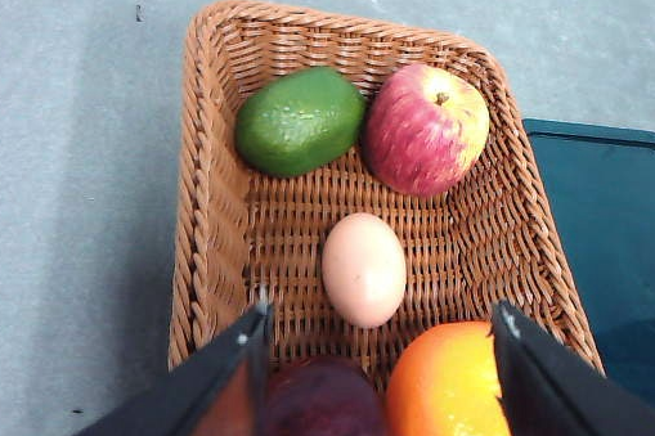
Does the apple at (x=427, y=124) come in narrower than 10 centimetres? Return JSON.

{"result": true}

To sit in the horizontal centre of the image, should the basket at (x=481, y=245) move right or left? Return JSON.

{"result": "left"}

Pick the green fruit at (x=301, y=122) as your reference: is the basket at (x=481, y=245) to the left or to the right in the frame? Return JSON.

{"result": "right"}

